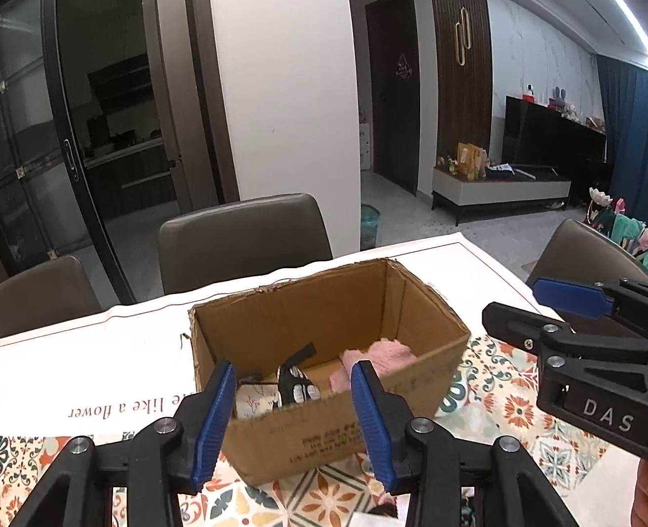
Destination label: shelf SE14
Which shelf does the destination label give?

Shelf SE14

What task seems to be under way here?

The grippers seem to be putting items into a box or taking them out.

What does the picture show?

Black grippers with blue tips reach toward an open cardboard box holding a few items on a covered table, with chairs and a living area behind it.

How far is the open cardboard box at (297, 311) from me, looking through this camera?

33.6 cm

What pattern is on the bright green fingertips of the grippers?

The fingertips are blue, not green, and look plain.

